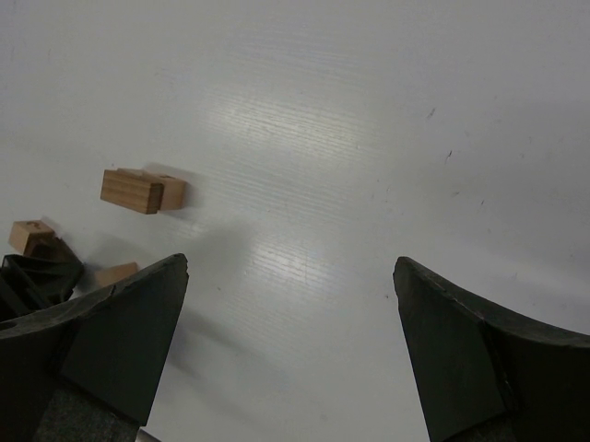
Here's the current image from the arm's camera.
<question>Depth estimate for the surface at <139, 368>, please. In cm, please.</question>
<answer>~10.9 centimetres</answer>
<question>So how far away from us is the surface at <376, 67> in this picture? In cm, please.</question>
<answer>~29.3 centimetres</answer>
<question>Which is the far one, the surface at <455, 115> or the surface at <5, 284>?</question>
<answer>The surface at <5, 284></answer>
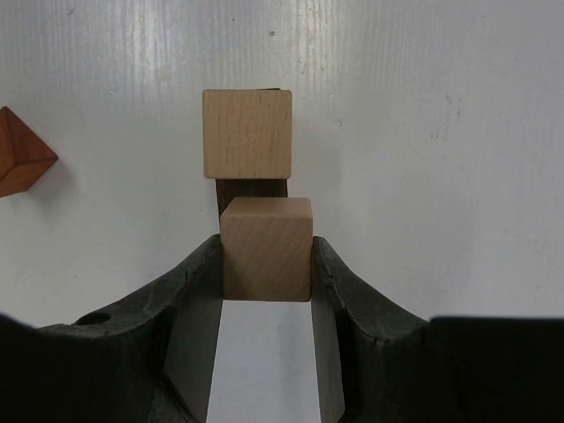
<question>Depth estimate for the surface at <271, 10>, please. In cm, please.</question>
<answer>~22.1 centimetres</answer>
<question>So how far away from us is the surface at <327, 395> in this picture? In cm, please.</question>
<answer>~8.8 centimetres</answer>
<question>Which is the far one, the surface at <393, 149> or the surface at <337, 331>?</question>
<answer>The surface at <393, 149></answer>
